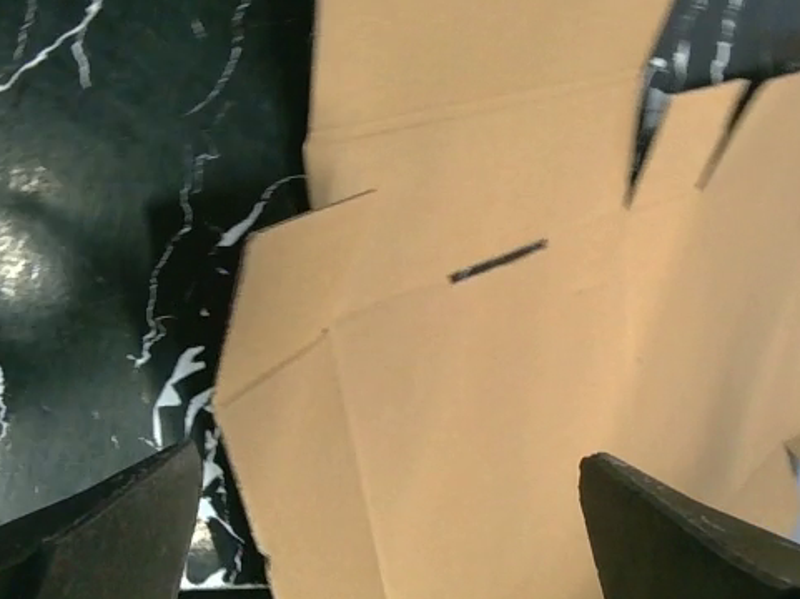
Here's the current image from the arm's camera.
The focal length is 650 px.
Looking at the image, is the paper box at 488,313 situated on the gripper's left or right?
I'd say right.

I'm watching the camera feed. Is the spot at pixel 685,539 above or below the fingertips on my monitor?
The spot at pixel 685,539 appears below the fingertips in the image.

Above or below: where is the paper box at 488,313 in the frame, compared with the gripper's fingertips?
In the frame, the paper box at 488,313 is above the gripper's fingertips.

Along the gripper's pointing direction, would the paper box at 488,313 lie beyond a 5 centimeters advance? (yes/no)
yes

